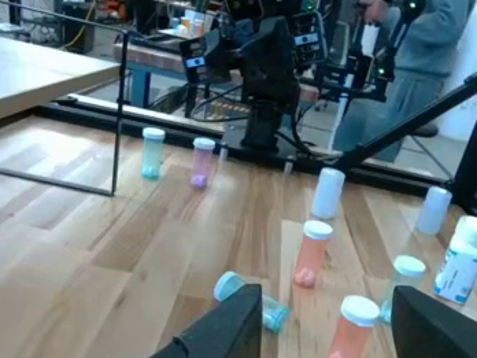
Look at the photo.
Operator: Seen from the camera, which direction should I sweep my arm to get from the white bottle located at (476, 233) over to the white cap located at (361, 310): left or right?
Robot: left
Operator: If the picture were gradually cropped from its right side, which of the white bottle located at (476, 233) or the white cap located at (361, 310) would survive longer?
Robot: the white cap
